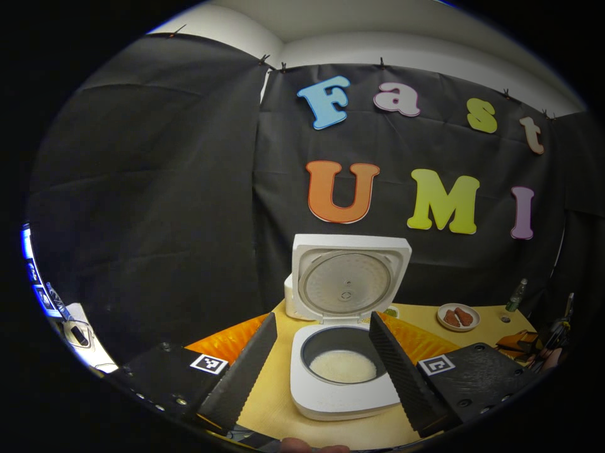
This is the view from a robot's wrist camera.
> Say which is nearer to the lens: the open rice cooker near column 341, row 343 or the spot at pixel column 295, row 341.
spot at pixel column 295, row 341
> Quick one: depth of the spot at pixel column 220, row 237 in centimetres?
79.5
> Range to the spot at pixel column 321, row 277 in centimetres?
37.8
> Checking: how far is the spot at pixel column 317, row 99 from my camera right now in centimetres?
79.4
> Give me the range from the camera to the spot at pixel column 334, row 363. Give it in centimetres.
36.0
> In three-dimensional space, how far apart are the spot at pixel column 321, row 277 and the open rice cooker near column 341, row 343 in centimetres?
22.6
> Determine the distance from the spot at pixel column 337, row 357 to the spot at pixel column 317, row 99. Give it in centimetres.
114.2
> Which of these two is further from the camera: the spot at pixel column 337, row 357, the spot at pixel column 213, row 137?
spot at pixel column 213, row 137
